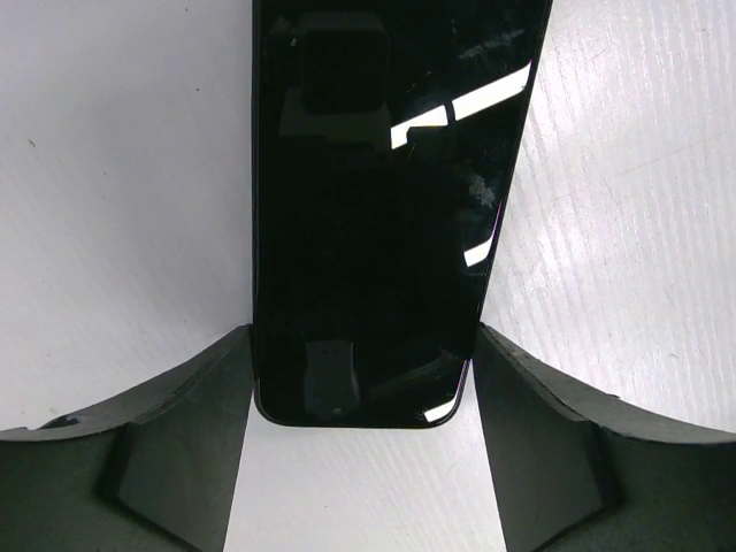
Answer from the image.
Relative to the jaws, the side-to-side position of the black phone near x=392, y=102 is 0.3 inches to the right.
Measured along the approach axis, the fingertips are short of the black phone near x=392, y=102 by 1.1 inches.
